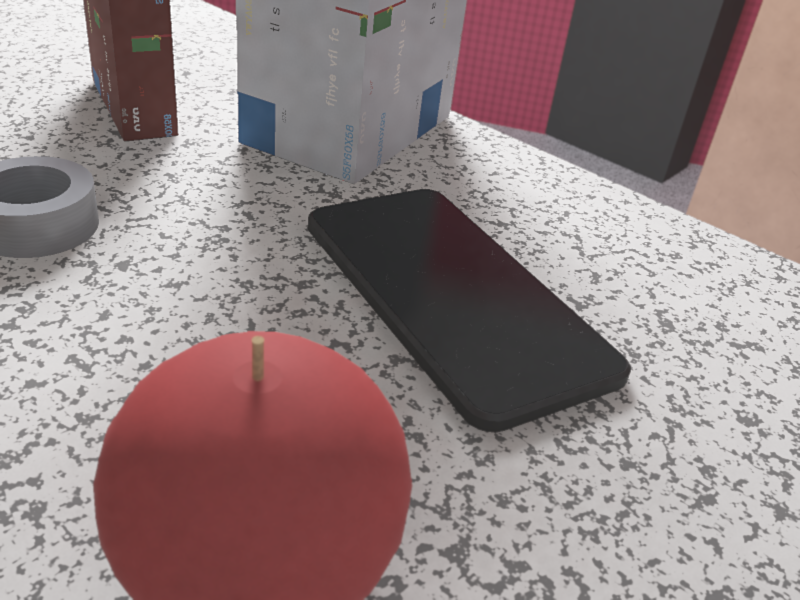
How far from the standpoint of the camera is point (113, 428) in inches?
6.87

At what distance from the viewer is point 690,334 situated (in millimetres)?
315

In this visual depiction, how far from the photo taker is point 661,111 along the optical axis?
238.3cm

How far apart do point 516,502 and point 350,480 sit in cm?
8.9

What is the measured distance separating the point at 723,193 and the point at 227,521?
5.097 ft

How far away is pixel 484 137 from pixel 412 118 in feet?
0.164

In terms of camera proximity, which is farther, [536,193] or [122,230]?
[536,193]

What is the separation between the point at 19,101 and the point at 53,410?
24.2 centimetres

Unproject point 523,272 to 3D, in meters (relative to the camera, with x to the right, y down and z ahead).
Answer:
(0.050, -0.011, 0.324)

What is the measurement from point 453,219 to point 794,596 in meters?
0.196

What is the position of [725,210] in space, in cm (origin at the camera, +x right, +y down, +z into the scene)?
(63.2, -17.4, 155.0)

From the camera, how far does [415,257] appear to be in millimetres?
324

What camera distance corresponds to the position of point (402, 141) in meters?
0.417

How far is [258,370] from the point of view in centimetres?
16.8

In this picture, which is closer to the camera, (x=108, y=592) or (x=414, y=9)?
(x=108, y=592)

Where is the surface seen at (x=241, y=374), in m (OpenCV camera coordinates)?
(-0.034, 0.016, 0.171)

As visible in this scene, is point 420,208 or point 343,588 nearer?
point 343,588

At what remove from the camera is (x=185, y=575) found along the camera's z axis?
0.513 feet

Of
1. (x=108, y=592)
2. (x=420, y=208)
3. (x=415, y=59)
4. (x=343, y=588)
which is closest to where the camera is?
(x=343, y=588)

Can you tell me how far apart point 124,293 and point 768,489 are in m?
0.233

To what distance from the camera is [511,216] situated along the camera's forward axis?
0.377m

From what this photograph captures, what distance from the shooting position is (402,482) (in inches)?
7.02

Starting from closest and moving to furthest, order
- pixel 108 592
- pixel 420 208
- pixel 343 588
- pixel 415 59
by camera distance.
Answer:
pixel 343 588
pixel 108 592
pixel 420 208
pixel 415 59
